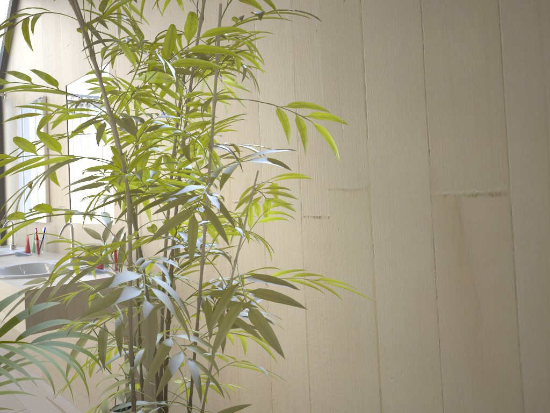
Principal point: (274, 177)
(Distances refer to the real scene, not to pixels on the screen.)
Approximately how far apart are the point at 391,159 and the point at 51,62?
277cm

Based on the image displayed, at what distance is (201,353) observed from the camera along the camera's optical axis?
903 mm

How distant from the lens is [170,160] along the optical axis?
33.6 inches

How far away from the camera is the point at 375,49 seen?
1.27 meters

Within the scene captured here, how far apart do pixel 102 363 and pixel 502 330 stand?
0.84 m

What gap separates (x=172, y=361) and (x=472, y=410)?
2.33 feet

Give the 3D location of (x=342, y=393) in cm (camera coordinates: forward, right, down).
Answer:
(137, 20, 62)

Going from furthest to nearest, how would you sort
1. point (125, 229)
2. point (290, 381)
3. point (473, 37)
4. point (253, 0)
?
point (125, 229) > point (290, 381) > point (473, 37) > point (253, 0)

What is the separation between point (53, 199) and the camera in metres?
3.21

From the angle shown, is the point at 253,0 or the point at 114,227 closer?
the point at 253,0

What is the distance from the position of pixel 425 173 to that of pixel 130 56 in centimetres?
73

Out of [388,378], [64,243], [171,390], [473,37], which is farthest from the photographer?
[64,243]

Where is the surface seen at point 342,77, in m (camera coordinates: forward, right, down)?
(1.35, 0.19, -0.28)

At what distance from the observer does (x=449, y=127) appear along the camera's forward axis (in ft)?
3.66

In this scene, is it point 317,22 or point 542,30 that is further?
point 317,22

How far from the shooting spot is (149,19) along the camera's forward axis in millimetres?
2187

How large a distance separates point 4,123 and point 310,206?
12.1 feet

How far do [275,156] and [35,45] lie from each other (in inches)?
107

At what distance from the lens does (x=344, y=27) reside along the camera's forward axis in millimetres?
1344

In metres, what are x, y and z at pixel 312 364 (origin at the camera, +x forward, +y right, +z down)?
(1.45, 0.11, 0.57)

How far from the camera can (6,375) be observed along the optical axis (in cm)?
72

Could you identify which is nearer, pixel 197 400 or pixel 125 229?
pixel 197 400

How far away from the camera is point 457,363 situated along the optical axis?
43.7 inches
